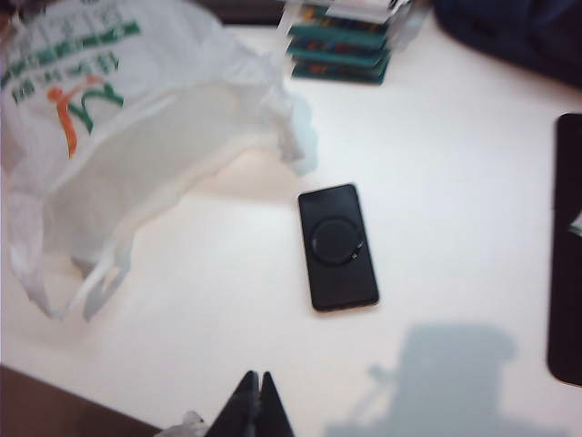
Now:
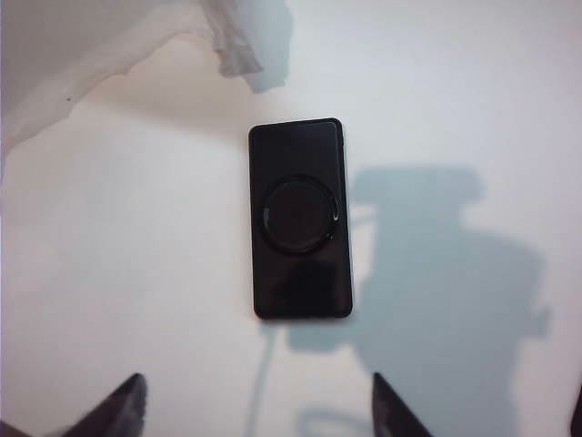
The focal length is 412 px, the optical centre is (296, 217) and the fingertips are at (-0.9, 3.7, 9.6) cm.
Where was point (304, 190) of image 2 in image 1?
[337, 225]
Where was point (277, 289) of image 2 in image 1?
[327, 289]
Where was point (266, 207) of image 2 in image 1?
[314, 238]
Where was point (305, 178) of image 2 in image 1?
[337, 218]
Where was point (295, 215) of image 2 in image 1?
[333, 240]
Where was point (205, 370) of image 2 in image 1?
[279, 354]
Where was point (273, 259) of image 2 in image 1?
[322, 269]
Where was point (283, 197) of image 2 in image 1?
[324, 231]
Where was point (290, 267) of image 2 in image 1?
[334, 273]
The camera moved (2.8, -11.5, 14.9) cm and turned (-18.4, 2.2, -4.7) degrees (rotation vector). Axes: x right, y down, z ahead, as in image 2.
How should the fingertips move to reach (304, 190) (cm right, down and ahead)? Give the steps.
Match in image 1: (337, 225)
Lens distortion: small
With the camera's turn undone = (337, 225) rotated by (18.4, -2.2, 4.7) degrees = (327, 92)
Shift in y = 92 - 190 = -98 px
Pixels from centre = 92 - 217 = -125 px
Depth = (focal length · move down - pixels from centre · move ahead) / shift = (412 · (-11.5) - (-125) · 14.9) / (-98) = (-4738 - (-1862.5)) / (-98) = -2875.5 / (-98) = 29.3 cm
Right of the camera = (x - centre x) · depth / focal length = (304 - 296) · 29.3 / 412 = 0.6 cm
Down from the camera = (y - centre y) · depth / focal length = (190 - 217) · 29.3 / 412 = -1.9 cm
Offset = (right, down, depth) - fingertips = (0.6, -1.9, 29.3) - (-0.9, 3.7, 9.6) = (1.5, -5.6, 19.7) cm
Would closing now pinch that exact spot? no
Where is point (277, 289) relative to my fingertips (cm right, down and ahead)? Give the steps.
Match in image 1: (327, 289)
Lens distortion: small
With the camera's turn undone = (327, 289) rotated by (18.4, -2.2, 4.7) degrees = (310, 157)
Shift in y = 157 - 289 = -132 px
Pixels from centre = 157 - 217 = -60 px
Depth = (focal length · move down - pixels from centre · move ahead) / shift = (412 · (-11.5) - (-60) · 14.9) / (-132) = (-4738 - (-894)) / (-132) = -3844 / (-132) = 29.1 cm
Right of the camera = (x - centre x) · depth / focal length = (277 - 296) · 29.1 / 412 = -1.3 cm
Down from the camera = (y - centre y) · depth / focal length = (289 - 217) · 29.1 / 412 = 5.1 cm
Offset = (right, down, depth) - fingertips = (-1.3, 5.1, 29.1) - (-0.9, 3.7, 9.6) = (-0.4, 1.4, 19.5) cm
Would closing now pinch that exact spot? no
